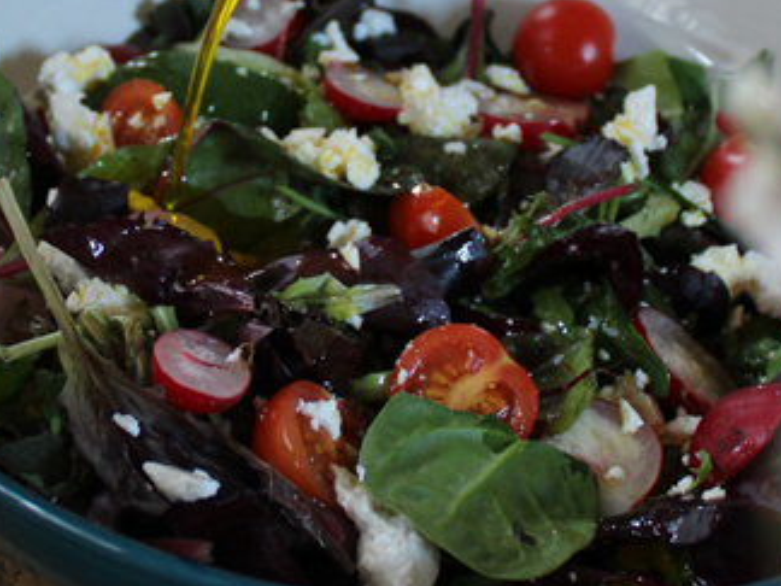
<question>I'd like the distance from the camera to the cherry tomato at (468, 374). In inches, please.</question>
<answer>18.0 inches</answer>
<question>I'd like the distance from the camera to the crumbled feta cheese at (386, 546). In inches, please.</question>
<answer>16.8 inches</answer>
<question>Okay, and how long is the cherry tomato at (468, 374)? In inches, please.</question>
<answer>1.2 inches</answer>
